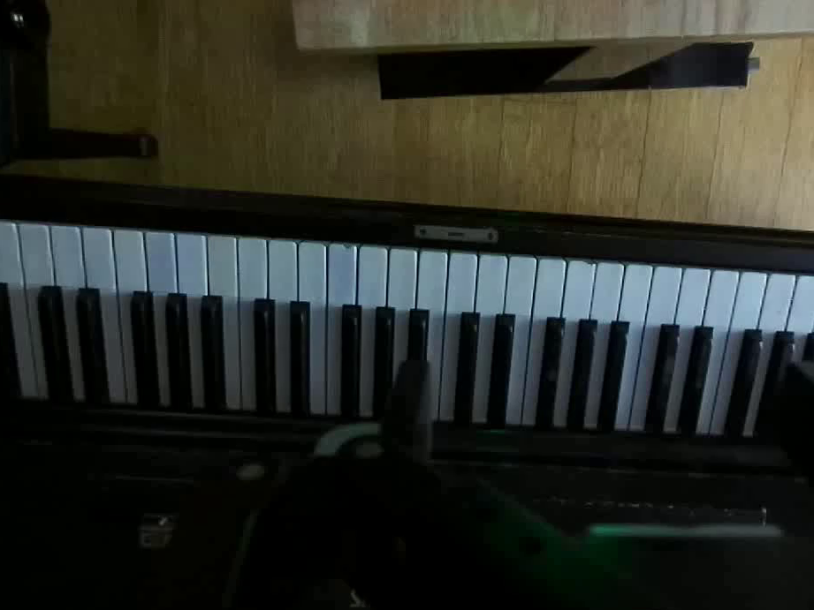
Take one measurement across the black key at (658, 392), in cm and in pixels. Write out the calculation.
True size ≈ 9.6 cm
Endpoints: (652, 432), (671, 325)
Size in pixels = sqrt((671 - 652)^2 + (432 - 325)^2) = 109 px
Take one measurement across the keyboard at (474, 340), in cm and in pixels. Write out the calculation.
True size ≈ 18.4 cm
Endpoints: (469, 427), (483, 212)
Size in pixels = sqrt((483 - 469)^2 + (427 - 212)^2) = 215 px
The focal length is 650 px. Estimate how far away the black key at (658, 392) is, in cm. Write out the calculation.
Distance = focal length * true size / size in pixels = 650 * 9.6 / 109 = 57.2 cm
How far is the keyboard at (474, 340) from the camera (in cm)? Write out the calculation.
Distance = focal length * true size / size in pixels = 650 * 18.4 / 215 = 55.6 cm
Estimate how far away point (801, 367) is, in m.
0.152
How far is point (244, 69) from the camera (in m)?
1.206
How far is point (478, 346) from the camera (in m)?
0.540
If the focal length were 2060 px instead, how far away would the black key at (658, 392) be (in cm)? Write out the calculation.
Distance = focal length * true size / size in pixels = 2060 * 9.6 / 109 = 181.4 cm
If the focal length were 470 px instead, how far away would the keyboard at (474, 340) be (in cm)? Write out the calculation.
Distance = focal length * true size / size in pixels = 470 * 18.4 / 215 = 40.2 cm
